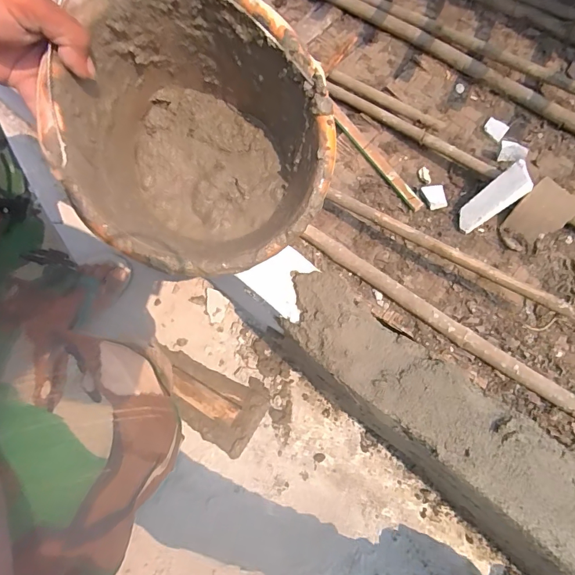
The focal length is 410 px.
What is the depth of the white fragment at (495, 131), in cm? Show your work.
Opposite edges: (485, 121), (504, 135)
Actual size ~ 8.3 cm
Size in the image = sqrt((504 - 485)**2 + (135 - 121)**2) = 24 px
Distance = focal length * actual size / size in the image = 410 * 8.3 / 24 = 141.8 cm
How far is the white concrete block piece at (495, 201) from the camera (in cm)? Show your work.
Opposite edges: (458, 222), (528, 172)
Actual size ~ 27.0 cm
Size in the image = sqrt((528 - 458)**2 + (222 - 172)**2) = 86 px
Distance = focal length * actual size / size in the image = 410 * 27.0 / 86 = 128.7 cm
